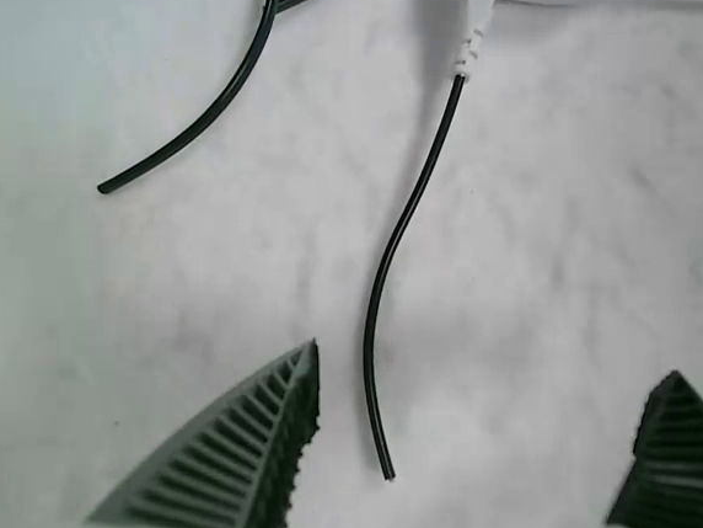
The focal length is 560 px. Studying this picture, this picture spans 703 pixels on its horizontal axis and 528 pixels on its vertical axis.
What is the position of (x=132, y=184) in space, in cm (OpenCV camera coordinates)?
(-7.1, -2.6, 18.0)

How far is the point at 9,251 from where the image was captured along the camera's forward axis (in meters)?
0.179

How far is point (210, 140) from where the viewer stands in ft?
0.593

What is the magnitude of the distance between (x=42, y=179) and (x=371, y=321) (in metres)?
0.118

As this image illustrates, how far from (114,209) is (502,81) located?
0.132 m

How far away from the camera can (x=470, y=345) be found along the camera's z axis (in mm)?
168

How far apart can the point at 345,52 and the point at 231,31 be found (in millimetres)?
39

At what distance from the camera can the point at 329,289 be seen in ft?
0.568

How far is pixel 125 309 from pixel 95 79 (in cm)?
7.8

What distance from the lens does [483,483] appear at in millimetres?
162

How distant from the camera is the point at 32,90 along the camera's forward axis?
0.185 metres

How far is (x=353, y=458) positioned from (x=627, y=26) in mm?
165

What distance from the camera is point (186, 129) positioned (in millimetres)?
180

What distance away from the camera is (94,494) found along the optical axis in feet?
0.551

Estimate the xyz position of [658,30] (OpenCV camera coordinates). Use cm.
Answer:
(10.2, -7.7, 18.6)

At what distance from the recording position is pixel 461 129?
7.04 inches

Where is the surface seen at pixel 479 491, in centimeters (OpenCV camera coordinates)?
(3.6, 6.4, 16.1)

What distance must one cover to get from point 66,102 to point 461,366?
0.154 meters
